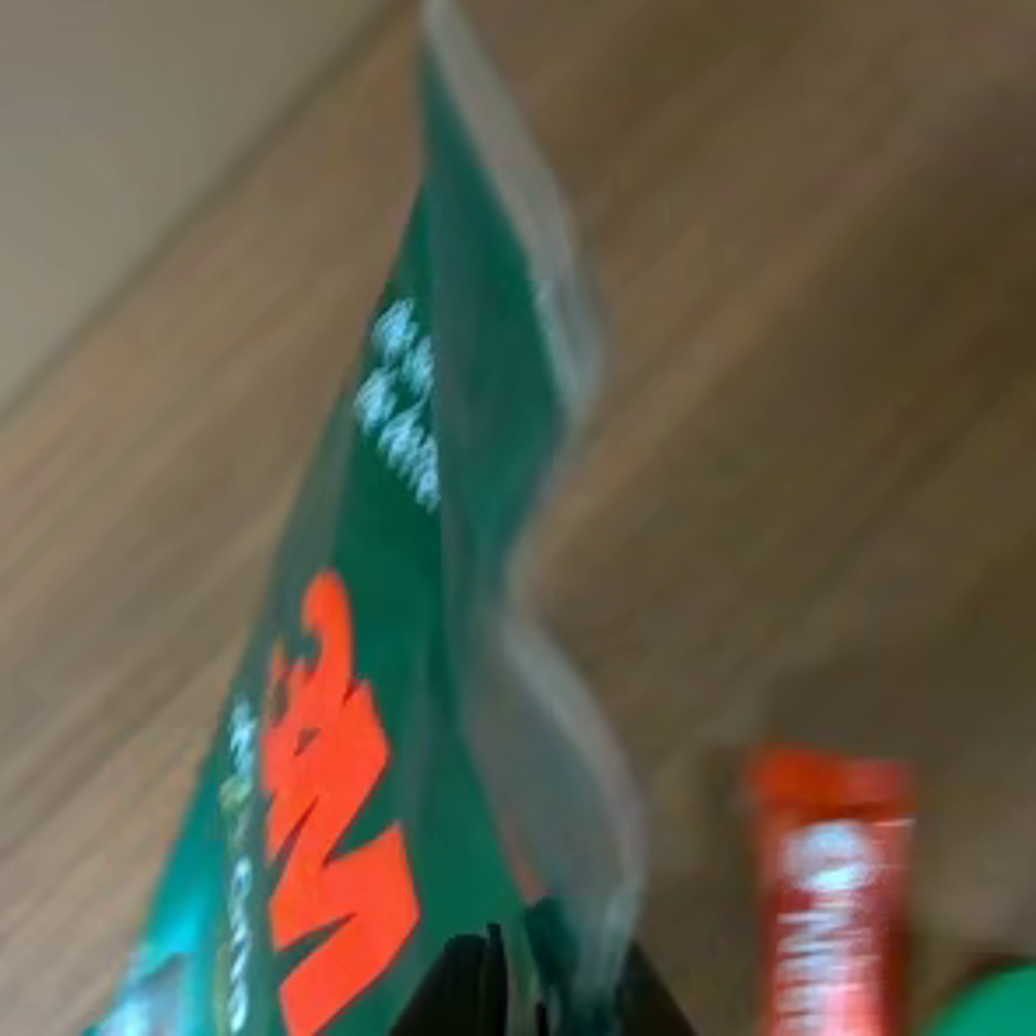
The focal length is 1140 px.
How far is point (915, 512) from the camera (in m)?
0.287
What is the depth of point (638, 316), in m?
0.333
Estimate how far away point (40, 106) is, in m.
0.339
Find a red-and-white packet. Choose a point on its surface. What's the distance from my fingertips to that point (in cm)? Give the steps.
Where the fingertips would meet: pixel (540, 987), depth ≈ 9.5 cm
Red-and-white packet: pixel (838, 806), depth ≈ 25.8 cm
Forward = object depth − fingertip depth = 25.8 − 9.5 = 16.3 cm
Right of the fingertips ≈ 6.7 cm
Down from the fingertips ≈ 1.9 cm
Straight-line distance = √(forward² + right² + down²) = √(16.3² + 6.7² + 1.9²) = 17.7 cm
